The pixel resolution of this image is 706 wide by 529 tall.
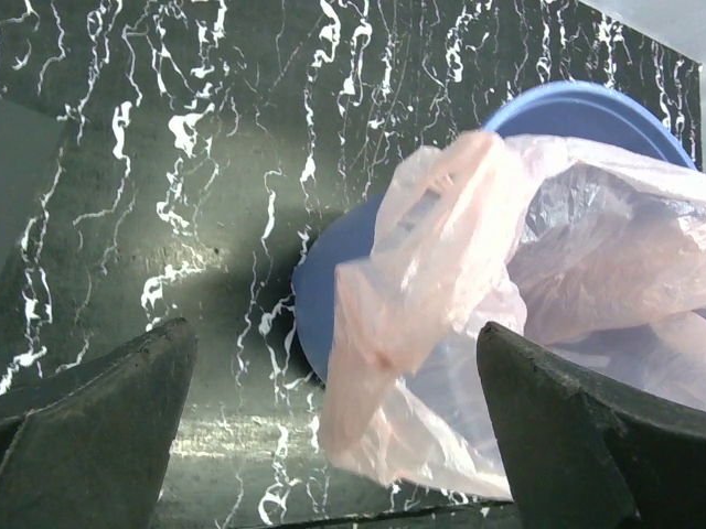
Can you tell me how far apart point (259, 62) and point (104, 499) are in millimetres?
463

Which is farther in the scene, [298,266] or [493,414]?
[298,266]

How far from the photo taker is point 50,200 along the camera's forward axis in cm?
38.2

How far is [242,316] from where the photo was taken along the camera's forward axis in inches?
17.48

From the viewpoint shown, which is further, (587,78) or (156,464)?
(587,78)

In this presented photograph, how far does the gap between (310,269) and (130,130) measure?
202mm

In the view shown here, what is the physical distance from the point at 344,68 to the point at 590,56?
1.406ft

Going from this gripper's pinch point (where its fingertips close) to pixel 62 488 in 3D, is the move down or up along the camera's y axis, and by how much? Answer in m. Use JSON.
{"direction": "down", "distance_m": 0.018}

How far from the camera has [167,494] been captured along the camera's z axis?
400 millimetres

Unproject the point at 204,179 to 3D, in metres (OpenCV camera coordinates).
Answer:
(-0.138, -0.080, 0.441)

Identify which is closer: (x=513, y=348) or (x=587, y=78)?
(x=513, y=348)

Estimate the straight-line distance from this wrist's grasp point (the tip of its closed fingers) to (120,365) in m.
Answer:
0.066

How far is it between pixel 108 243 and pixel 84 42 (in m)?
0.177

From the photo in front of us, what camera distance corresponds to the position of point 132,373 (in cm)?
10.3

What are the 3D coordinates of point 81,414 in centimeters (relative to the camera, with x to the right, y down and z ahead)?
(-4.8, 2.7, 8.2)

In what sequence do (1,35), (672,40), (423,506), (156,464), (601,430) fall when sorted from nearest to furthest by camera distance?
(601,430), (156,464), (1,35), (423,506), (672,40)

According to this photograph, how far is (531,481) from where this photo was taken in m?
0.107

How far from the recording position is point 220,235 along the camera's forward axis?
44.2cm

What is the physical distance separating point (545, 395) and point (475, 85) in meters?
0.581

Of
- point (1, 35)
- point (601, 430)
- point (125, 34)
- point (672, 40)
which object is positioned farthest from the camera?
point (672, 40)

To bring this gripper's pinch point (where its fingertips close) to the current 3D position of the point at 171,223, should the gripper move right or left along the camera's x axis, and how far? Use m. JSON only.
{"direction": "left", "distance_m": 0.157}

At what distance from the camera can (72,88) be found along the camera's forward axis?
0.398m

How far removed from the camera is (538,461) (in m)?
0.104

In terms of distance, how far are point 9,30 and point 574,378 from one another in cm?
48.3

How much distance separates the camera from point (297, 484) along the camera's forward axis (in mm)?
452

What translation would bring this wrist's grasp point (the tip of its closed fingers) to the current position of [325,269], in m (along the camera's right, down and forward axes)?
(-0.015, -0.015, 0.229)

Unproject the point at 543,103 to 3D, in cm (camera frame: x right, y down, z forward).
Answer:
(10.3, -8.8, 26.2)
